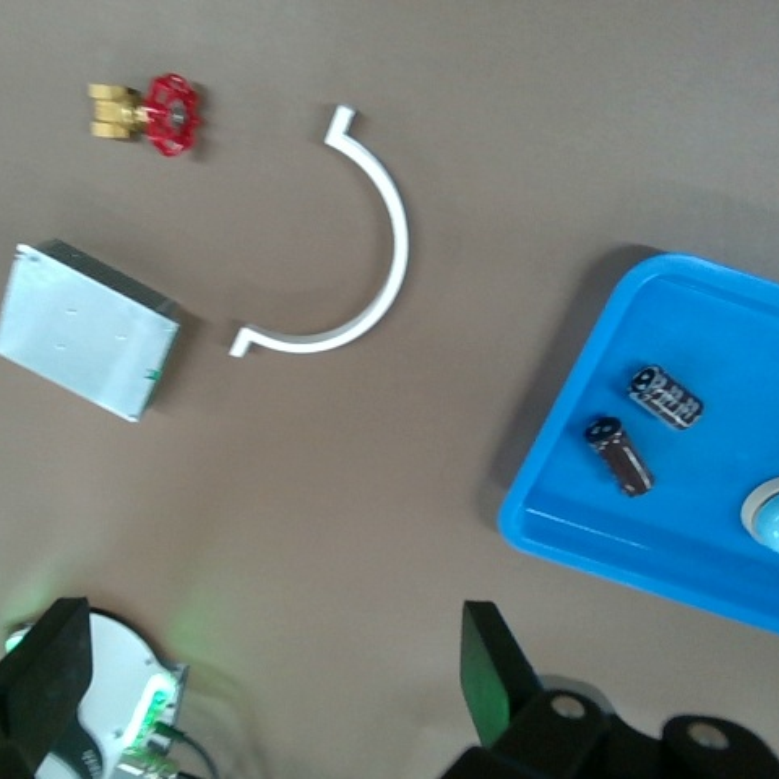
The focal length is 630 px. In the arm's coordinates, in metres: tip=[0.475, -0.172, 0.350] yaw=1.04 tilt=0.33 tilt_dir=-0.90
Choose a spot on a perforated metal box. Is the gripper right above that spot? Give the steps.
Perforated metal box: at (85, 325)
Where the gripper would land: (356, 300)
Offset right in the picture ≈ -0.207 m
Offset up in the picture ≈ -0.013 m
Picture right, in the arm's axes = (cos(yaw), sin(yaw)) = (cos(1.04), sin(1.04)) = (0.506, 0.862)
Picture up, in the arm's axes = (-sin(yaw), cos(yaw)) = (-0.862, 0.506)
Move = offset right × picture right + offset up × picture up = -0.207 × (0.506, 0.862) + (-0.013) × (-0.862, 0.506) = (-0.094, -0.185) m
New position = tip + move = (0.475, -0.172) + (-0.094, -0.185) = (0.381, -0.357) m
Length of the move = √((-0.094)² + (-0.185)²) = 0.208 m
Lined up (within 0.02 m)? 0.208 ≥ 0.02, so no
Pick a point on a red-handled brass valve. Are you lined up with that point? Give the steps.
Red-handled brass valve: at (164, 114)
Where the gripper would land: (356, 300)
Offset right in the picture ≈ -0.124 m
Offset up in the picture ≈ 0.134 m
Picture right, in the arm's axes = (cos(yaw), sin(yaw)) = (cos(1.04), sin(1.04)) = (0.506, 0.862)
Picture up, in the arm's axes = (-sin(yaw), cos(yaw)) = (-0.862, 0.506)
Move = offset right × picture right + offset up × picture up = -0.124 × (0.506, 0.862) + 0.134 × (-0.862, 0.506) = (-0.178, -0.039) m
New position = tip + move = (0.475, -0.172) + (-0.178, -0.039) = (0.297, -0.211) m
Length of the move = √((-0.178)² + (-0.039)²) = 0.182 m
Lined up (within 0.02 m)? 0.182 ≥ 0.02, so no
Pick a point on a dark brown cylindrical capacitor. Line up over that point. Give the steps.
Dark brown cylindrical capacitor: at (607, 437)
Where the gripper would land: (356, 300)
Offset right in the picture ≈ 0.194 m
Offset up in the picture ≈ -0.097 m
Picture right, in the arm's axes = (cos(yaw), sin(yaw)) = (cos(1.04), sin(1.04)) = (0.506, 0.862)
Picture up, in the arm's axes = (-sin(yaw), cos(yaw)) = (-0.862, 0.506)
Move = offset right × picture right + offset up × picture up = 0.194 × (0.506, 0.862) + (-0.097) × (-0.862, 0.506) = (0.182, 0.118) m
New position = tip + move = (0.475, -0.172) + (0.182, 0.118) = (0.657, -0.054) m
Length of the move = √(0.182² + 0.118²) = 0.217 m
Lined up to begin with (within 0.02 m)? 0.217 ≥ 0.02, so no
